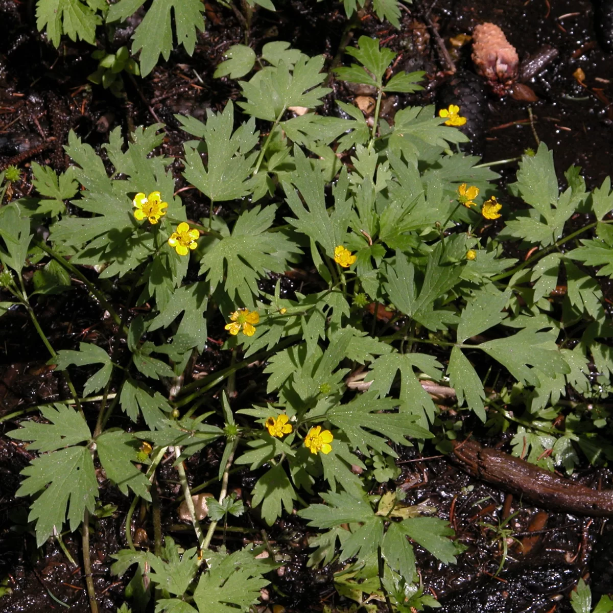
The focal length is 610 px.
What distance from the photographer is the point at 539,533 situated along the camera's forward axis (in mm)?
3498

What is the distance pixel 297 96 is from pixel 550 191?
4.64ft

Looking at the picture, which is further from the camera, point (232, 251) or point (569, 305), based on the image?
point (569, 305)

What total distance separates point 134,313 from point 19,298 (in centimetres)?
61

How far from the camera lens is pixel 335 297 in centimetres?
286

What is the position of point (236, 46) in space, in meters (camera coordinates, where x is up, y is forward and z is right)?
(1.57, 3.69, -0.42)

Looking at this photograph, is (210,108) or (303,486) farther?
(210,108)

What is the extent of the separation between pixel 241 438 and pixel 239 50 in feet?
7.47

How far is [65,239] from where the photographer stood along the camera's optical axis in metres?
3.05

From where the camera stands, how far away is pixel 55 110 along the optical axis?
12.5 feet

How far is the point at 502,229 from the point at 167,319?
6.30ft

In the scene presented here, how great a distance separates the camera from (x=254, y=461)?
9.36 feet

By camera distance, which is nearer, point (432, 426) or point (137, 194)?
point (137, 194)

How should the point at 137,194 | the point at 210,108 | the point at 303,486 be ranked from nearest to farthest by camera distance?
the point at 137,194 → the point at 303,486 → the point at 210,108

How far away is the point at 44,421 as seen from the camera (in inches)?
132

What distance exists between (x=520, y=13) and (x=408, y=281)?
8.65ft

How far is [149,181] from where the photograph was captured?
2.71 meters

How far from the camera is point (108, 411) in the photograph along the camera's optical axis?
292cm

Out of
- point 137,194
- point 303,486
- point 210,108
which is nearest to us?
point 137,194

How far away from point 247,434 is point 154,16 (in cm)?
213

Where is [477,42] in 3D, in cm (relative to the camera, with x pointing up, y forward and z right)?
(177, 411, 115)

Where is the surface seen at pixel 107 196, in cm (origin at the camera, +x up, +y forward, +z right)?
(48, 269, -88)

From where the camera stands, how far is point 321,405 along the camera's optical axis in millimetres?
2855
